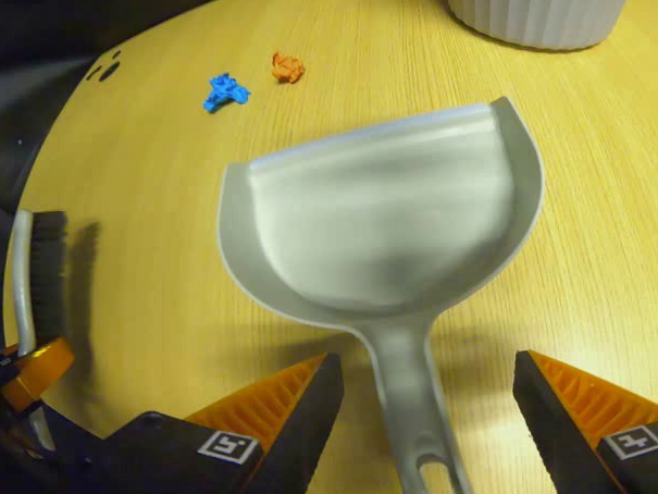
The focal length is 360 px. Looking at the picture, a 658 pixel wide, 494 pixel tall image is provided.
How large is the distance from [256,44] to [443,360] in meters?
0.40

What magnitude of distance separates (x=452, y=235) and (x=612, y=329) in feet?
0.38

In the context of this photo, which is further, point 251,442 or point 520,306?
point 520,306

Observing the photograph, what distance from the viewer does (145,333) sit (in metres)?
0.25

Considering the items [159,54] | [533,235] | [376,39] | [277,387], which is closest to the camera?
[277,387]

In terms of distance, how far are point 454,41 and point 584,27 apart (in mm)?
121

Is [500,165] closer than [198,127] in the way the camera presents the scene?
Yes

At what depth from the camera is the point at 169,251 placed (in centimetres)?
26.3

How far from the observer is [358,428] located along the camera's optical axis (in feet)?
0.58

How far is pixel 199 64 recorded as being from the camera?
0.35 m

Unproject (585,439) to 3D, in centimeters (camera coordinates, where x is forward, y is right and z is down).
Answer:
(6.5, 6.6, 6.7)

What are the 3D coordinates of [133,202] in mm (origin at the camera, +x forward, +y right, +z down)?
(300, -197, -41)

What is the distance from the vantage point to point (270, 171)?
0.795 feet

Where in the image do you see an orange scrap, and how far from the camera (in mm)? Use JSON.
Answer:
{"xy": [287, 68], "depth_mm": 272}

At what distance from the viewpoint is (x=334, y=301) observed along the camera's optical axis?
0.20m

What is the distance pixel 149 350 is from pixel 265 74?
29.7 cm

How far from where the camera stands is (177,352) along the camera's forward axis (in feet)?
0.76

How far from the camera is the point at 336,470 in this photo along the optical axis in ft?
0.56

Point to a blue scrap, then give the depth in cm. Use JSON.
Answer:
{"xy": [225, 93], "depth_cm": 28.7}

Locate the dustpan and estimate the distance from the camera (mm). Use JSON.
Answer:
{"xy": [380, 219], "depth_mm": 208}
